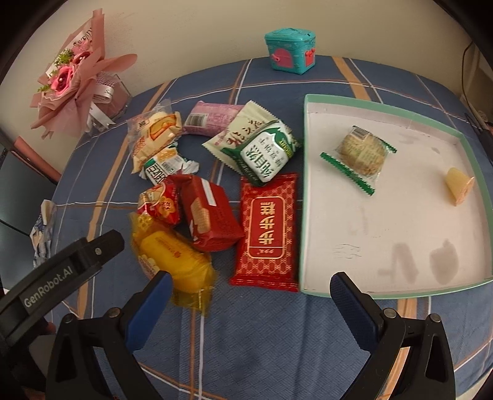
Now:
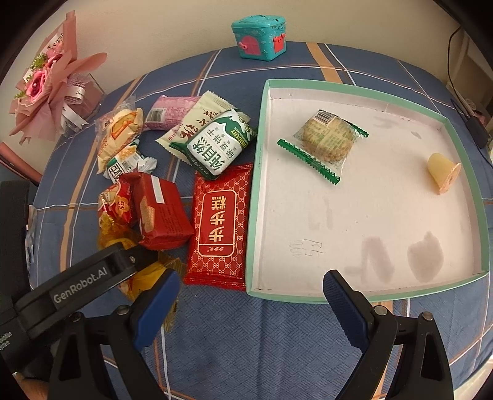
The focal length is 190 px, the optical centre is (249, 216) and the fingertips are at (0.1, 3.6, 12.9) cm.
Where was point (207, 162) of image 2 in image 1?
[258, 170]
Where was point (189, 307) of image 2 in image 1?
[234, 308]
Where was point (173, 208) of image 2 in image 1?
[224, 211]
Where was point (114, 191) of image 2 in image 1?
[158, 192]
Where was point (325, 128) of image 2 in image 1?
[361, 143]
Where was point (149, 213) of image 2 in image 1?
[204, 214]
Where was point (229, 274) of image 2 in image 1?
[279, 274]
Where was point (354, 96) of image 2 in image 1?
[381, 113]
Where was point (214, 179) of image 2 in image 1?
[263, 185]
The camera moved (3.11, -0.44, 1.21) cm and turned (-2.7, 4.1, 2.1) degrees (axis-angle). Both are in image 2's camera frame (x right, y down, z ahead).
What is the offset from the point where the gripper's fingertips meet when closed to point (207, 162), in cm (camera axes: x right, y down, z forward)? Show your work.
In image 1: (258, 170)
Lens distortion: small
Corrected for the turn = (258, 170) rotated by (2.7, -4.1, -2.1) degrees = (243, 160)
Parallax in x = 243 - 207 = 36 px
Pixels from centre = 243 - 249 = -6 px
Depth = (focal length * move right - pixels from centre * move ahead) / parallax = (190 * 3.11 - (-6) * 1.21) / 36 = (590.9 - (-7.26)) / 36 = 598.16 / 36 = 16.6 cm
Right of the camera: about -3.8 cm
Down from the camera: about -4.9 cm
From the fingertips = (right, down, depth) - fingertips = (-3.8, -4.9, 16.6) - (0.1, 3.6, 12.9) = (-3.9, -8.5, 3.7) cm
Between the fingers? no
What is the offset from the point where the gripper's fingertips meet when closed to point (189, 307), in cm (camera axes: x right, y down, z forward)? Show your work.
In image 1: (234, 308)
Lens distortion: too large to triangulate
Estimated depth: about 15.0 cm
Right of the camera: about -5.3 cm
Down from the camera: about 8.1 cm
From the fingertips = (right, down, depth) - fingertips = (-5.3, 8.1, 15.0) - (0.1, 3.6, 12.9) = (-5.4, 4.5, 2.1) cm
Between the fingers? no
